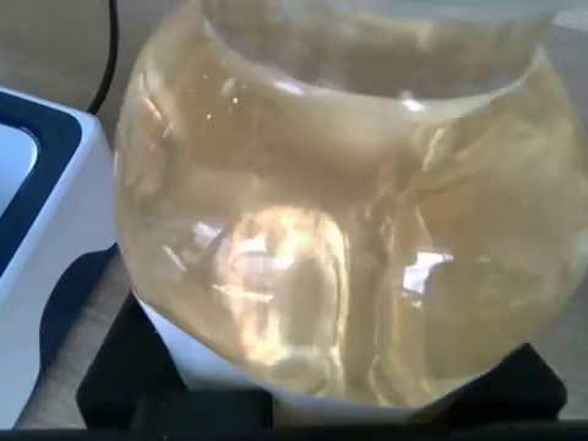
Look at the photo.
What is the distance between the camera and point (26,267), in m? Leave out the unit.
0.106

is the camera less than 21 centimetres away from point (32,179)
Yes

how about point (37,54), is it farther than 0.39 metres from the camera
No

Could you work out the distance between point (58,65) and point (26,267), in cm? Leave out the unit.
16.1

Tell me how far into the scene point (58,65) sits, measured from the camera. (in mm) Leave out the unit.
215

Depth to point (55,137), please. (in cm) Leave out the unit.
11.5

